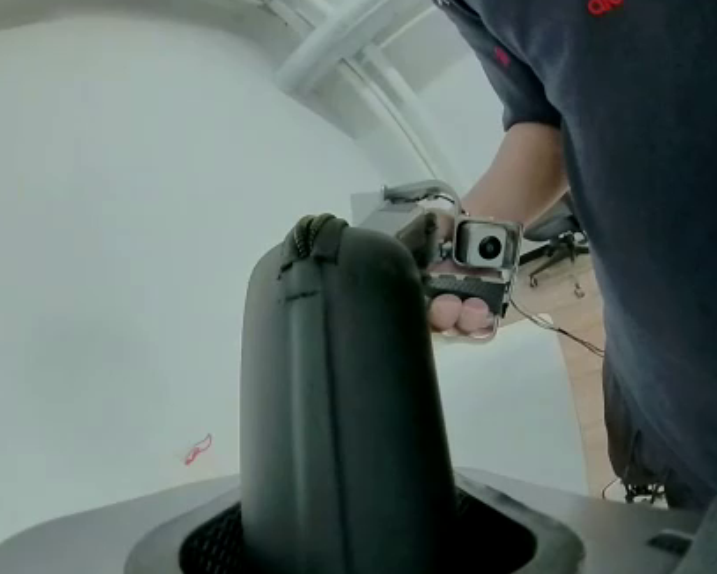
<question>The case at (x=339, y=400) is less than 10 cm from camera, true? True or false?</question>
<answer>true</answer>
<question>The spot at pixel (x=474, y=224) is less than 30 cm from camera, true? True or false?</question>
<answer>true</answer>
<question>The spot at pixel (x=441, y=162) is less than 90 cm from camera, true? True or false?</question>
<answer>false</answer>
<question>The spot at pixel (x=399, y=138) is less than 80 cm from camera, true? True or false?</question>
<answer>false</answer>
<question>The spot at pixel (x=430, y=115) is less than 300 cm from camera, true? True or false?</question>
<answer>true</answer>
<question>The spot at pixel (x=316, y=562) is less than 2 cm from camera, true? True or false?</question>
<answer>false</answer>
